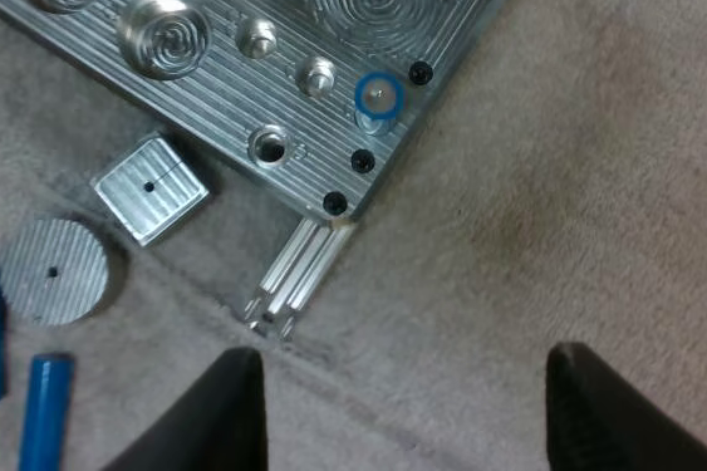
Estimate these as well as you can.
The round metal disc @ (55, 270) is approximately 4.8 cm in width.
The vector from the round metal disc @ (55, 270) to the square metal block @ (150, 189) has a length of 5.5 cm.
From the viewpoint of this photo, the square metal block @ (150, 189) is 35.0 cm away.
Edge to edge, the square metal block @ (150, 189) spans 3.9 cm.
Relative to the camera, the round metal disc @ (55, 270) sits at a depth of 34.7 cm.
